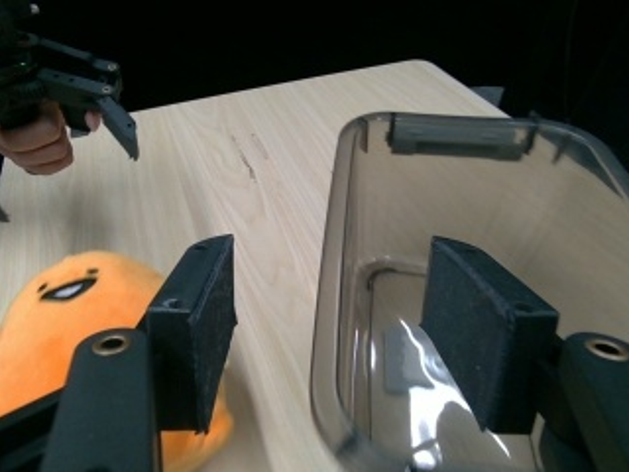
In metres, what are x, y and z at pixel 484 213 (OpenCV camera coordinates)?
(0.131, -0.017, 0.338)

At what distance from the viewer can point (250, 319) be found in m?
0.329

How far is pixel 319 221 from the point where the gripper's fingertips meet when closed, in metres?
0.296

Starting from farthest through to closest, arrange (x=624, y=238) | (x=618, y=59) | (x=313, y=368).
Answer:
(x=618, y=59) > (x=624, y=238) > (x=313, y=368)

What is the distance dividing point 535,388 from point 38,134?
350mm

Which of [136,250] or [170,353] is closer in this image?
[170,353]

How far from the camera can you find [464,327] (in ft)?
0.282

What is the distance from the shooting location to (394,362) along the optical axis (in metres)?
0.305

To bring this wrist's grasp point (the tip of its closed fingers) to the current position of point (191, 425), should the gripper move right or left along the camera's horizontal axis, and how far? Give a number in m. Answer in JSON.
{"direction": "left", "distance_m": 0.023}

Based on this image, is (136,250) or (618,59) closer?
(136,250)

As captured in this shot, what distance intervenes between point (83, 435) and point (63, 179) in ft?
1.573

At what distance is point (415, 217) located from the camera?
348 millimetres

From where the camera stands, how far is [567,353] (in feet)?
0.220

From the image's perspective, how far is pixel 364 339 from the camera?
0.318 m

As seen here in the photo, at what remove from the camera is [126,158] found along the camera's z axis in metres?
0.479

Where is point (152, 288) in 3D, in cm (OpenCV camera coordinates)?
(-9.2, 2.9, 23.6)

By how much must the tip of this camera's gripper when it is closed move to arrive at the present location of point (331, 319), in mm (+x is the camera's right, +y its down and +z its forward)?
(5, 29, 69)

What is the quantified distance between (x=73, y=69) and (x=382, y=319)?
28.8 centimetres

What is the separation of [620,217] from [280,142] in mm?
348

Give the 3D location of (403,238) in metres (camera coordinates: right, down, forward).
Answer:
(0.074, 0.002, 0.364)

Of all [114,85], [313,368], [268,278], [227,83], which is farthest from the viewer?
[227,83]

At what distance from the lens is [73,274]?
0.224 meters

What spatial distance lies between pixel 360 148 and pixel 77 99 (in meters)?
0.198

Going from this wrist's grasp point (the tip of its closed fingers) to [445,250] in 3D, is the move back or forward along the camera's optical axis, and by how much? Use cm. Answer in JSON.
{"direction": "back", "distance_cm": 1.7}

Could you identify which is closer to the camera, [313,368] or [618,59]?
[313,368]

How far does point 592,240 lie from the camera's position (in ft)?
0.880

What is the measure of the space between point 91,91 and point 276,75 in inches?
31.78
